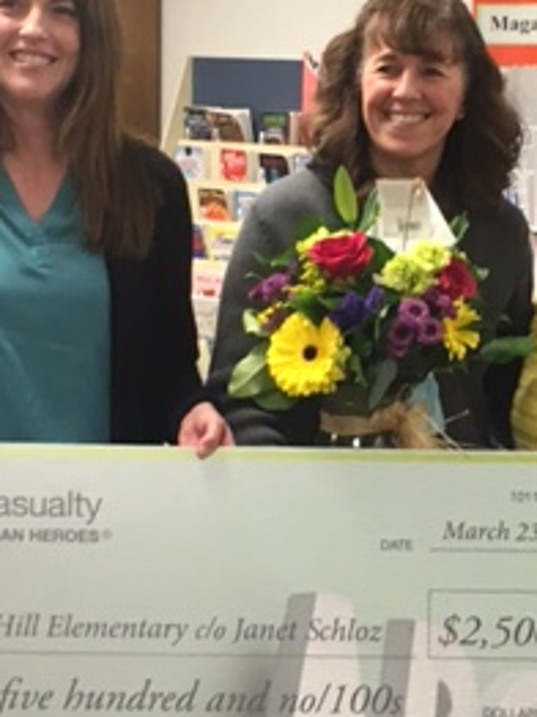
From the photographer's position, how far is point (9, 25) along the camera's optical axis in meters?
1.95

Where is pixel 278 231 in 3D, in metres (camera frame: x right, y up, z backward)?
(0.01, 0.16, -2.04)

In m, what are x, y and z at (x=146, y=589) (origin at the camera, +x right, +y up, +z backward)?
(-0.14, -0.26, -1.86)

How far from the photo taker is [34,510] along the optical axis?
73.7 inches

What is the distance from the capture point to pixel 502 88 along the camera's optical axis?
2.12m

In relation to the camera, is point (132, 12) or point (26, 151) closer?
point (26, 151)

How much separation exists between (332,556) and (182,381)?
0.36 metres

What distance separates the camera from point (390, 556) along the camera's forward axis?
72.8 inches

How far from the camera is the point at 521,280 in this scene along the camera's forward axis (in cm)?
212

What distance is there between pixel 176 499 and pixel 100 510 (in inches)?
3.5

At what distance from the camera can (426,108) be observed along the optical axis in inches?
79.9

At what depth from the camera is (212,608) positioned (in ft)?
6.09

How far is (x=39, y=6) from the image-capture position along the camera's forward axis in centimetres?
195

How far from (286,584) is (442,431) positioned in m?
0.29

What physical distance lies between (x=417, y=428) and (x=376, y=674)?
29 cm

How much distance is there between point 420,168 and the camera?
2.09 metres

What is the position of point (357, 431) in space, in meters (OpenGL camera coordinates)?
(0.10, -0.09, -1.93)

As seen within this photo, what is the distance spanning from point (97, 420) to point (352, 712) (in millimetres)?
482

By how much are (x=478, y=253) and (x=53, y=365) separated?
55cm
